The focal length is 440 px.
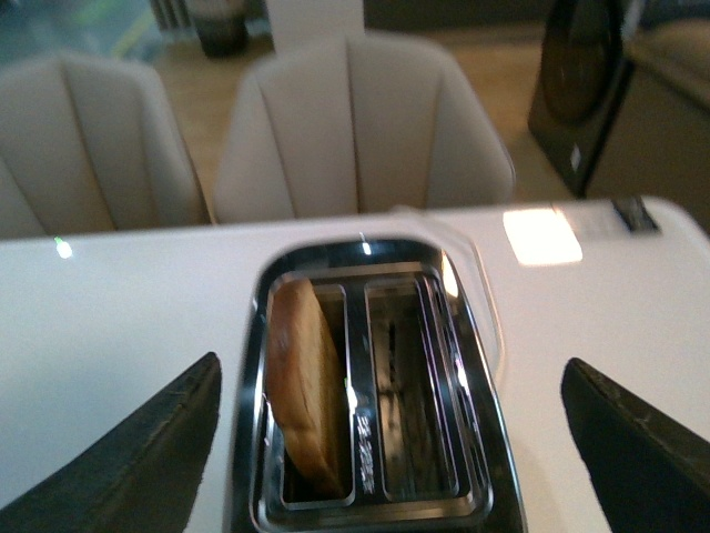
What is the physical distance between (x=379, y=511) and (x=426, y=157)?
2.153 feet

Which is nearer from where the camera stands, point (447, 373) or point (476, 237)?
point (447, 373)

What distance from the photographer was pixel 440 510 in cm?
21.1

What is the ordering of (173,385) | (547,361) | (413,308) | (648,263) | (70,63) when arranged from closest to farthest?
(173,385)
(413,308)
(547,361)
(648,263)
(70,63)

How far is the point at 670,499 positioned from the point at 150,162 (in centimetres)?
83.2

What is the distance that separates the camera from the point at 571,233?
615 mm

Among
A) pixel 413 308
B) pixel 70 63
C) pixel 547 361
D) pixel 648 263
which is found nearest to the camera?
pixel 413 308

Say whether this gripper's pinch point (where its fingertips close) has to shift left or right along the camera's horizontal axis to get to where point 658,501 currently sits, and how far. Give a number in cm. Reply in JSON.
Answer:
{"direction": "right", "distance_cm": 4.3}

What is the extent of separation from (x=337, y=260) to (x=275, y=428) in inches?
5.19

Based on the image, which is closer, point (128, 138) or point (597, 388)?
point (597, 388)

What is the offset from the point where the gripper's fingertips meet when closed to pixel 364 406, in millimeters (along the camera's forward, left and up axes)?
(148, 3, -54)

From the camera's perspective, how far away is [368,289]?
316mm

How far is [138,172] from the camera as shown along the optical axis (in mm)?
791

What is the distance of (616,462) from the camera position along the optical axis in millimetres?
82

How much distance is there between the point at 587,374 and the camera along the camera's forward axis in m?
0.092

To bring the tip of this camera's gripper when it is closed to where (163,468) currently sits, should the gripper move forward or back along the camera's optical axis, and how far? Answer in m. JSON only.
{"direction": "back", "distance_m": 0.026}

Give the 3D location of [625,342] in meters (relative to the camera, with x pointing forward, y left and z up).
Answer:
(0.497, -0.306, -0.080)

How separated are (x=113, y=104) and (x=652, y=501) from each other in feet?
2.873

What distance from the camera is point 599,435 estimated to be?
8.7cm

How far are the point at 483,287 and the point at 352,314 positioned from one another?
0.305 meters

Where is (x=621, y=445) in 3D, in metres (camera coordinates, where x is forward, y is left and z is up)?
(0.081, -0.049, -0.032)

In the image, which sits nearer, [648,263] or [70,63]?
[648,263]

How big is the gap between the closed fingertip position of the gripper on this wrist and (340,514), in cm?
14.7

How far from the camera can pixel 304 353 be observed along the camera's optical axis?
0.793ft

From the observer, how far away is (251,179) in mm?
705

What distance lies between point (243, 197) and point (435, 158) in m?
0.334

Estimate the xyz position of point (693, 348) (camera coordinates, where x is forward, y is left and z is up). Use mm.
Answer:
(488, -378, -85)
